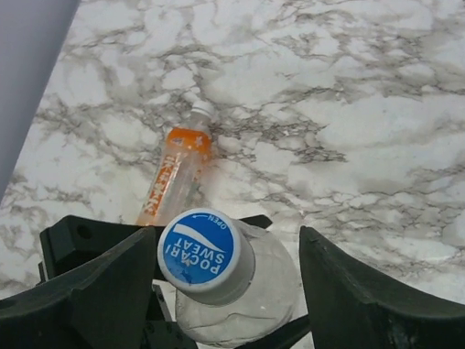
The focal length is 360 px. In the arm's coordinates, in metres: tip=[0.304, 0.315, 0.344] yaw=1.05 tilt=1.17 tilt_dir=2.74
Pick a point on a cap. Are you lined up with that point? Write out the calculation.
Cap: pixel (205, 256)
Where the gripper would land if lowered vertically: (225, 237)
Error right in the image ~ 0.003 m
Error up in the image ~ -0.010 m
Image right, in the arm's axes = (cos(yaw), sin(yaw)) = (cos(1.05), sin(1.05)) = (0.498, 0.867)
Image up, in the arm's axes = (-sin(yaw), cos(yaw)) = (-0.867, 0.498)
Move = error right * image right + error up * image up = 0.003 * (0.498, 0.867) + (-0.010) * (-0.867, 0.498) = (0.010, -0.002) m
Goal = tip + move = (0.304, 0.315) + (0.010, -0.002) = (0.314, 0.313) m
Distance to move = sqrt(0.010**2 + (-0.002)**2) = 0.010 m
Lined up (within 0.02 m)? 0.010 < 0.02, so yes
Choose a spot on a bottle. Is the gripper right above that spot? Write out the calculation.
Bottle: pixel (187, 148)
Where the gripper would land if lowered vertically: (225, 237)
Error right in the image ~ -0.143 m
Error up in the image ~ 0.162 m
Image right, in the arm's axes = (cos(yaw), sin(yaw)) = (cos(1.05), sin(1.05)) = (0.498, 0.867)
Image up, in the arm's axes = (-sin(yaw), cos(yaw)) = (-0.867, 0.498)
Move = error right * image right + error up * image up = -0.143 * (0.498, 0.867) + 0.162 * (-0.867, 0.498) = (-0.212, -0.043) m
Goal = tip + move = (0.304, 0.315) + (-0.212, -0.043) = (0.092, 0.272) m
Distance to move = sqrt((-0.212)**2 + (-0.043)**2) = 0.216 m
Lined up (within 0.02 m)? 0.216 >= 0.02, so no
